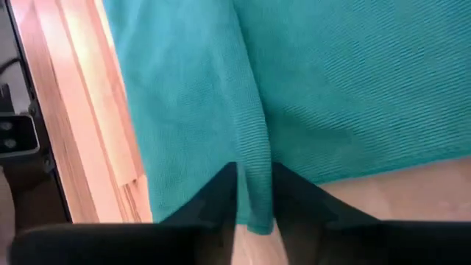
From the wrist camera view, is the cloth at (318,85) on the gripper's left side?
No

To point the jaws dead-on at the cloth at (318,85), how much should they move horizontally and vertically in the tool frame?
Right by 26 millimeters and up by 39 millimeters

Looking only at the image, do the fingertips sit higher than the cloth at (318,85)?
No

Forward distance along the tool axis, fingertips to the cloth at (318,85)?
9 millimeters

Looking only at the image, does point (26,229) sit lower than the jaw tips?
Yes

